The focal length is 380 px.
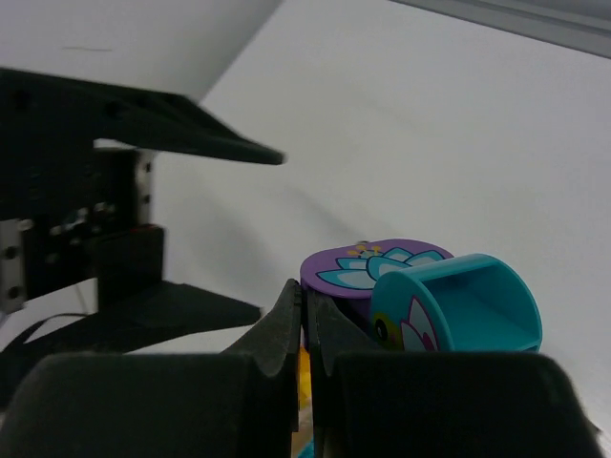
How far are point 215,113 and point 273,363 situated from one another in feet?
2.144

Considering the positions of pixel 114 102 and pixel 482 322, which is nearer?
pixel 482 322

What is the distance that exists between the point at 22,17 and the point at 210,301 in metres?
0.585

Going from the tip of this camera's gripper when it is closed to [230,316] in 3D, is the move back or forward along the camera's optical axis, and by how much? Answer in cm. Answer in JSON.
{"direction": "forward", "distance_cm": 7.1}

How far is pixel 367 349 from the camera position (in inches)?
3.20

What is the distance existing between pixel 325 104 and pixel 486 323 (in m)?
0.479

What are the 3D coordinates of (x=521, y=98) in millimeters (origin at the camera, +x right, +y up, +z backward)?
(227, 143, -399)

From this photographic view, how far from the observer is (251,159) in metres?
0.190

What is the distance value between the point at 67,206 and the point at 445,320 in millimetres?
180

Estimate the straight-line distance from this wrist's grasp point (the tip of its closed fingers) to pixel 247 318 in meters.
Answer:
0.087

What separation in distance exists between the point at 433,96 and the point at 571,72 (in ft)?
0.455

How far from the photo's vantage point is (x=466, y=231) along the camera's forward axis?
14.94 inches

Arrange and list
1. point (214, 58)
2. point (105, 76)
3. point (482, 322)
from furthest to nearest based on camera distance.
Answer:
point (214, 58) → point (105, 76) → point (482, 322)

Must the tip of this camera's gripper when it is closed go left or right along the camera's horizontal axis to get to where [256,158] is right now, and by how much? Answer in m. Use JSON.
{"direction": "left", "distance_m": 0.025}

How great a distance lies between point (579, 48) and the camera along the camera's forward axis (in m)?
0.391

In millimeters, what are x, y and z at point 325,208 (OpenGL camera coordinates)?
(19, 29, -474)

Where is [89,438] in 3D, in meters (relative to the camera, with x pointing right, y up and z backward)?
(-0.018, -0.017, -0.030)

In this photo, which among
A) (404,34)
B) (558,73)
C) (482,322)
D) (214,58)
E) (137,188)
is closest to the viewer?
(482,322)

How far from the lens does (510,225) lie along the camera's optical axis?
0.361m

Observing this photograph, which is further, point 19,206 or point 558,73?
point 558,73

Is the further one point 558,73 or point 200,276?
point 200,276

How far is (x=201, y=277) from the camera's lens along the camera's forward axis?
21.12 inches

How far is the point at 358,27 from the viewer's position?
1.839 ft

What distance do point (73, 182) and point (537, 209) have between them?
0.374m

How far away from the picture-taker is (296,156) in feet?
1.738

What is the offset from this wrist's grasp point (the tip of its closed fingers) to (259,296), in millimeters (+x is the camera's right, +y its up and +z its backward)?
(-63, -59, -328)

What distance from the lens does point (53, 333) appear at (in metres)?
0.184
